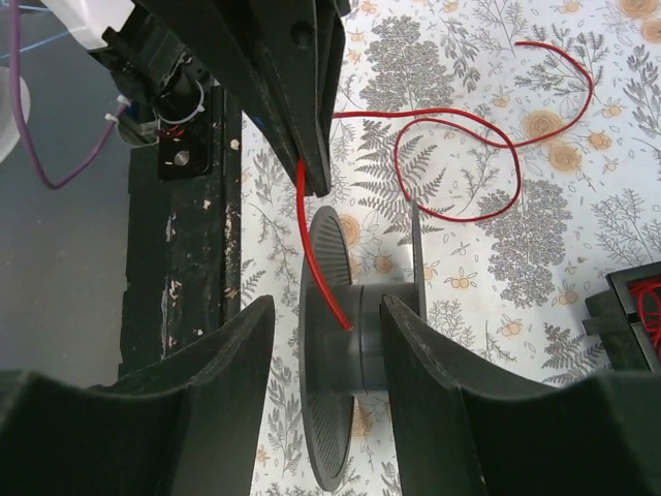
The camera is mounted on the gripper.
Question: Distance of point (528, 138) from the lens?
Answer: 0.421 metres.

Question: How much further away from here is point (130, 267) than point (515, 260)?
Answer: 0.083 metres.

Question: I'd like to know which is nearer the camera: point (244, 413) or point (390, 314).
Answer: Point (244, 413).

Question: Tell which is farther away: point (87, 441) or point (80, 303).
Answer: Point (80, 303).

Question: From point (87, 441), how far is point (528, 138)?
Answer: 0.466 metres.

